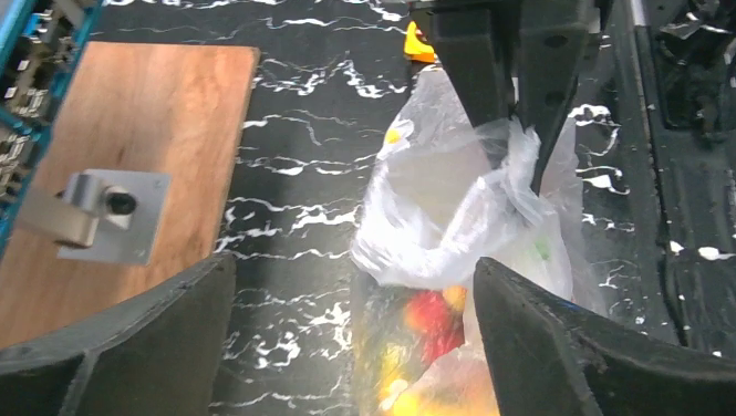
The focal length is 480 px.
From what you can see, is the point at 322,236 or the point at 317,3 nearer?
the point at 322,236

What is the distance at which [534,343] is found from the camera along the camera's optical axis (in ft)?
0.331

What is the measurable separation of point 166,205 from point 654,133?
19.96 inches

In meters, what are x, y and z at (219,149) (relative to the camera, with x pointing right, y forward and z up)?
(-0.159, 0.510, 0.062)

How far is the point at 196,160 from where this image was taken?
507mm

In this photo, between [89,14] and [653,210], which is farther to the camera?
[653,210]

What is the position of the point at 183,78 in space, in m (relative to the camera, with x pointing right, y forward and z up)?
(-0.214, 0.548, 0.150)

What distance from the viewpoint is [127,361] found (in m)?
0.082

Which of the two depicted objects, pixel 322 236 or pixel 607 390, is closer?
pixel 607 390

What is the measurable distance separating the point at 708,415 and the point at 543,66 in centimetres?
14.6

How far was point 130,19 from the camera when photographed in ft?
1.972

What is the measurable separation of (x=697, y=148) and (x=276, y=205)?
429mm

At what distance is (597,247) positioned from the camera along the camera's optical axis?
0.452m

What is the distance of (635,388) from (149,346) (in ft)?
0.271

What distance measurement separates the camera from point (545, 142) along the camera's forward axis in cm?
20.5

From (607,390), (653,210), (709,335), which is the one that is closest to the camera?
(607,390)

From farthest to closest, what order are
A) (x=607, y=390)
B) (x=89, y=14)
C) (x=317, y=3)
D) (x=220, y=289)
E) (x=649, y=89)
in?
(x=317, y=3), (x=649, y=89), (x=89, y=14), (x=220, y=289), (x=607, y=390)

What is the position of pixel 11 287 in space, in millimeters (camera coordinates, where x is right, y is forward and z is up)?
(-361, 472, -80)

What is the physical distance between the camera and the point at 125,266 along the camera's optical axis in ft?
1.538

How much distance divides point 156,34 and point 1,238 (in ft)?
1.502

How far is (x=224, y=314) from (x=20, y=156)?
0.451 feet

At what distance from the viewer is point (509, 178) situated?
0.198 metres

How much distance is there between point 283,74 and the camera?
0.552 meters
